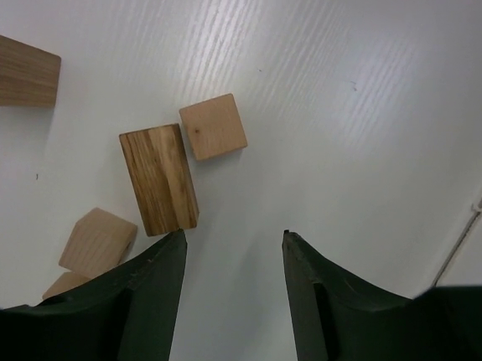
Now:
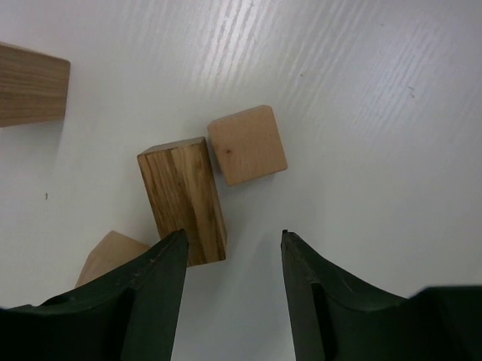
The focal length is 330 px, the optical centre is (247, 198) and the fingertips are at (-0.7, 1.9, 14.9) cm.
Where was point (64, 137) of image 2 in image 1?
[55, 123]
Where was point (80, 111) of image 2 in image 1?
[68, 100]
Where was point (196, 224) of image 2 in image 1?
[170, 195]
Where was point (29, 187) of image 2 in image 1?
[22, 166]
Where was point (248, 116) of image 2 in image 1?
[213, 102]
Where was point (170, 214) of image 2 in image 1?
[148, 186]
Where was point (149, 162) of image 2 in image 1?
[129, 140]
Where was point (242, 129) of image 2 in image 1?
[208, 112]
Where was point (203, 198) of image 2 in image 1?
[176, 172]
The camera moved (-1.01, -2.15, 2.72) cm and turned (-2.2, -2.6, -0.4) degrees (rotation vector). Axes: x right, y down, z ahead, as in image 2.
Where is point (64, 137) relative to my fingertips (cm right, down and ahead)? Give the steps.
In image 1: (55, 123)
Lens distortion: small
Corrected for the turn = (55, 123) rotated by (2.2, 2.6, 0.4) degrees = (73, 110)
Parallax in y = 110 - 137 = -27 px
Pixels from centre = 110 - 198 = -88 px
Depth = (focal length * move down - pixels from centre * move ahead) / parallax = (330 * (-2.15) - (-88) * 2.72) / (-27) = (-709.5 - (-239.36)) / (-27) = -470.14 / (-27) = 17.4 cm
Right of the camera ~ -9.8 cm
Down from the camera ~ -3.3 cm
Offset = (right, down, depth) - fingertips = (-9.8, -3.3, 17.4) - (-0.7, 1.9, 14.9) = (-9.1, -5.2, 2.5) cm
If I closed now, would that point be between the fingertips? no
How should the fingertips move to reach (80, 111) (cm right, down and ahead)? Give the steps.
In image 1: (68, 100)
Lens distortion: small
Corrected for the turn = (68, 100) rotated by (2.2, 2.6, 0.4) degrees = (86, 87)
Parallax in y = 87 - 111 = -24 px
Pixels from centre = 87 - 198 = -111 px
Depth = (focal length * move down - pixels from centre * move ahead) / parallax = (330 * (-2.15) - (-111) * 2.72) / (-24) = (-709.5 - (-301.92)) / (-24) = -407.58 / (-24) = 17.0 cm
Right of the camera = (x - centre x) * depth / focal length = (80 - 247) * 17.0 / 330 = -8.6 cm
Down from the camera = (y - centre y) * depth / focal length = (111 - 198) * 17.0 / 330 = -4.5 cm
Offset = (right, down, depth) - fingertips = (-8.6, -4.5, 17.0) - (-0.7, 1.9, 14.9) = (-7.9, -6.4, 2.1) cm
If I closed now, would that point be between the fingertips? no
